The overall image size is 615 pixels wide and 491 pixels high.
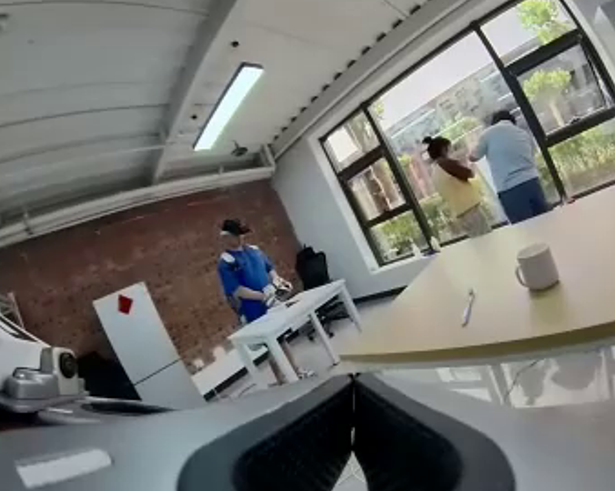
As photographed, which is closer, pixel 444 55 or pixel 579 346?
pixel 579 346

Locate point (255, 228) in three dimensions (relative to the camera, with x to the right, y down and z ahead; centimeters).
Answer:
(-75.5, -24.9, 402.7)

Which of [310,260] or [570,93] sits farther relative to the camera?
[310,260]

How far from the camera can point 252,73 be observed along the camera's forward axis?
6.094 feet

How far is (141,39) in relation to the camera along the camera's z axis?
1.453 m

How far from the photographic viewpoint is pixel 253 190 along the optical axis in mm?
4161

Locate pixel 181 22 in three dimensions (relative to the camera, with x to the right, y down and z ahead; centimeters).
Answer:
(-88.5, -142.7, 147.3)

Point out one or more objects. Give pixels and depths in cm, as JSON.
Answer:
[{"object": "toothbrush", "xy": [468, 310], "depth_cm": 59.6}]

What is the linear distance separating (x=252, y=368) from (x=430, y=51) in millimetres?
3428

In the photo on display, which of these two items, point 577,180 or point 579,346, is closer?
point 579,346

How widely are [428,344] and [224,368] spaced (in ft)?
10.126

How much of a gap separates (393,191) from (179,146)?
260.9 centimetres

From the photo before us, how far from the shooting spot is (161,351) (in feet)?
7.751

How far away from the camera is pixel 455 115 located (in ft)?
8.203

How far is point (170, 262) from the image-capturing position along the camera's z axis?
3213 mm

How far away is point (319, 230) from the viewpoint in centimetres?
406.1

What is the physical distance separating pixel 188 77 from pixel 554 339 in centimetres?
249.1

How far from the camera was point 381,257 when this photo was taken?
12.392ft
